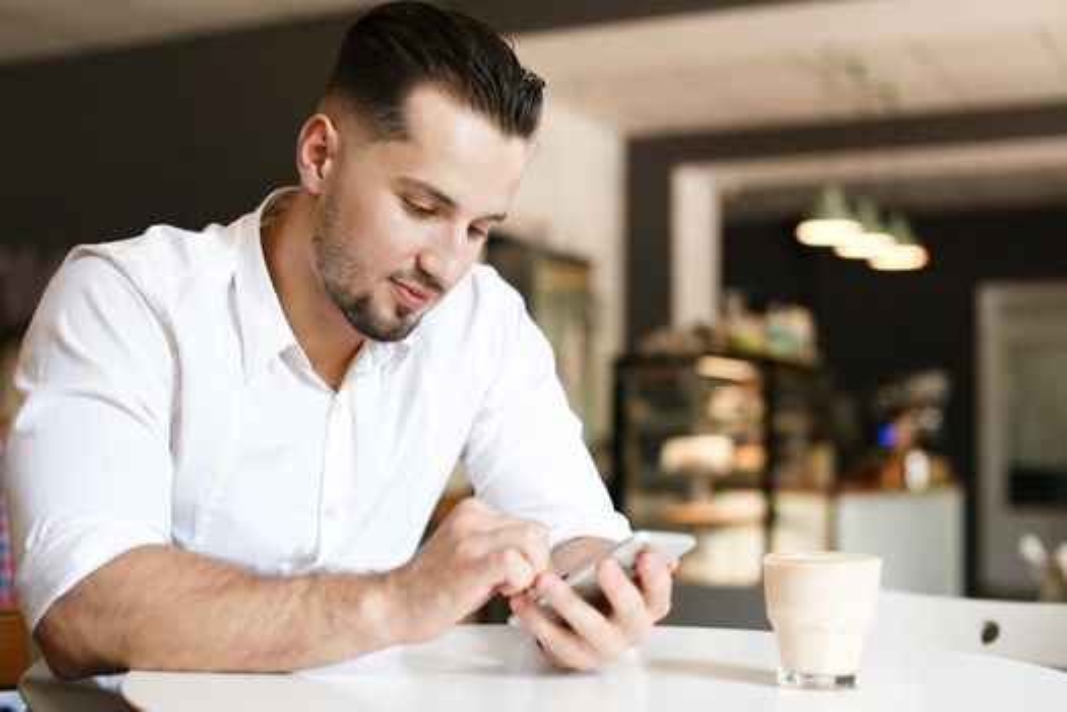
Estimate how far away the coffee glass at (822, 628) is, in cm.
135.1
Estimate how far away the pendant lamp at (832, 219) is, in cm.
682.0
